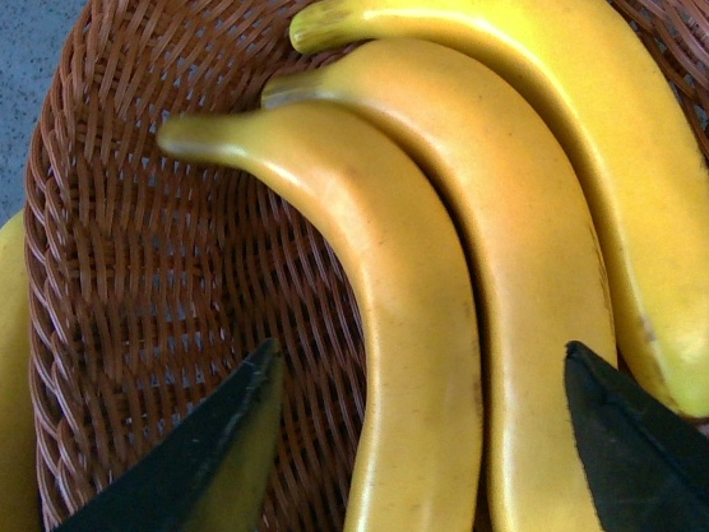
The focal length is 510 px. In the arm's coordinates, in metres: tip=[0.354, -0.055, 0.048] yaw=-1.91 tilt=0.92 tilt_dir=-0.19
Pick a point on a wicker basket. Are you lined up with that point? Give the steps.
Wicker basket: pixel (167, 264)
Going straight down, the gripper lands at: (432, 376)
Gap right in the picture ≈ -0.095 m
Gap up in the picture ≈ 0.042 m
Picture right, in the arm's axes = (cos(yaw), sin(yaw)) = (cos(-1.91), sin(-1.91)) = (-0.333, -0.943)
Picture up, in the arm's axes = (-sin(yaw), cos(yaw)) = (0.943, -0.333)
Move = gap right × picture right + gap up × picture up = -0.095 × (-0.333, -0.943) + 0.042 × (0.943, -0.333) = (0.071, 0.076) m
Goal = tip + move = (0.354, -0.055) + (0.071, 0.076) = (0.425, 0.021) m
Distance to move = √(0.071² + 0.076²) = 0.104 m
Lined up (within 0.02 m)? 0.104 ≥ 0.02, so no
